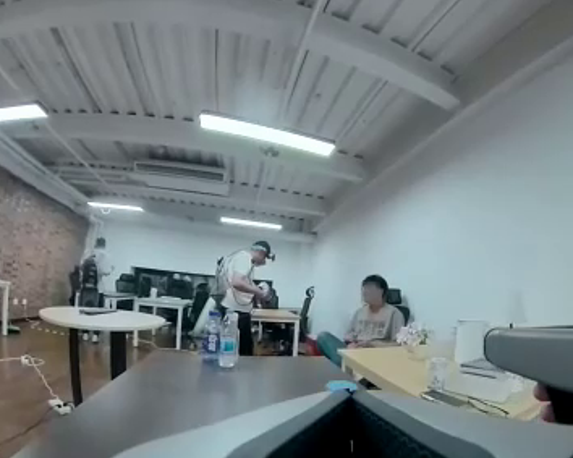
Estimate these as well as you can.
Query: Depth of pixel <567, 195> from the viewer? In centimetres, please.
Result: 84.7 cm, roughly.
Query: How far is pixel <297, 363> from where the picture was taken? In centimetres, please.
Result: That's 99.8 cm.
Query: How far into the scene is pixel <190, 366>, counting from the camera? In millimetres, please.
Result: Somewhere near 850 mm.
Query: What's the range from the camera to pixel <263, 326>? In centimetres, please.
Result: It's roughly 520.0 cm from the lens.
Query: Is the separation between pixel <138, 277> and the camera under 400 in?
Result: yes
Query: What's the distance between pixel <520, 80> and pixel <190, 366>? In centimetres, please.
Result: The distance is about 268.1 cm.
